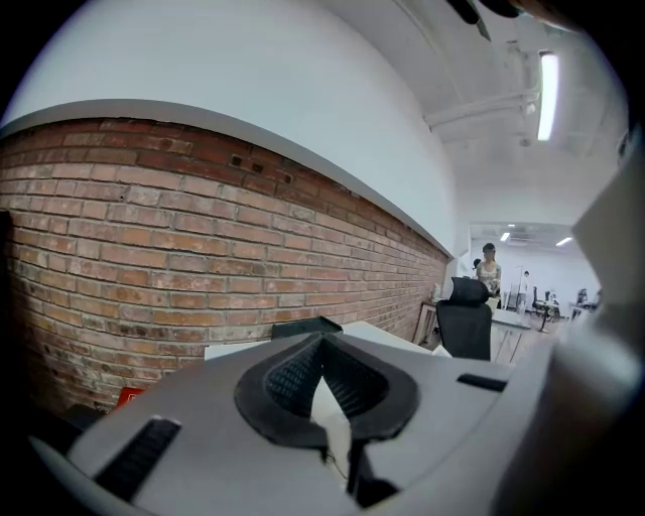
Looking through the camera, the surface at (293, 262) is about 58.2cm away.
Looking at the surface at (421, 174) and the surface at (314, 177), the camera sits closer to the surface at (314, 177).
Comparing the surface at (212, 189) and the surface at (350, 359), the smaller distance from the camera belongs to the surface at (350, 359).
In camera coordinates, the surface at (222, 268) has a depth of 43.3cm.
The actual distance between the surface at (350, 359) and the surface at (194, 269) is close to 51.2cm.
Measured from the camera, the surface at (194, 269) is 38.2cm away.
